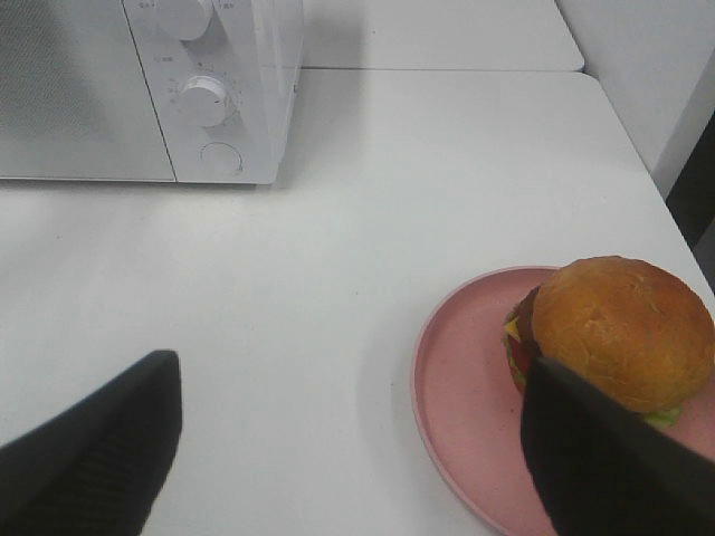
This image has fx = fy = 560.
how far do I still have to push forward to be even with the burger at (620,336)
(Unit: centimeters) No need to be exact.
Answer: Around 16 cm
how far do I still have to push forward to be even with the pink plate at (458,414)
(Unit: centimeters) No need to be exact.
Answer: Around 19 cm
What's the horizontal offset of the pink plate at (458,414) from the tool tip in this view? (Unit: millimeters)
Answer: Right 68 mm
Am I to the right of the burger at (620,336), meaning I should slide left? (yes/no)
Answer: No
